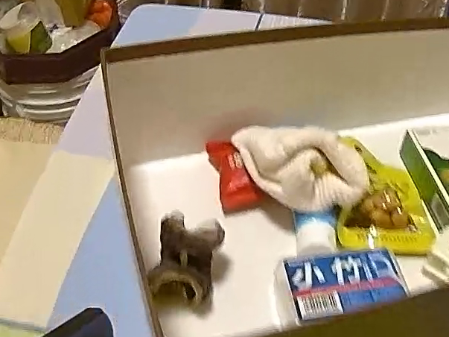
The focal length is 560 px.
1. Would a 36 millimetres gap between the fingers be too small for the cloth seen at (290, 161)?
a) Yes
b) No
a
2. Moving the cloth seen at (290, 161) toward the cardboard box seen at (372, 80): is that a move to the left or to the right in this view?
a) right
b) left
a
3. To get the cloth seen at (290, 161) onto the cardboard box seen at (372, 80), is the required image direction down or up?
a) up
b) down
a
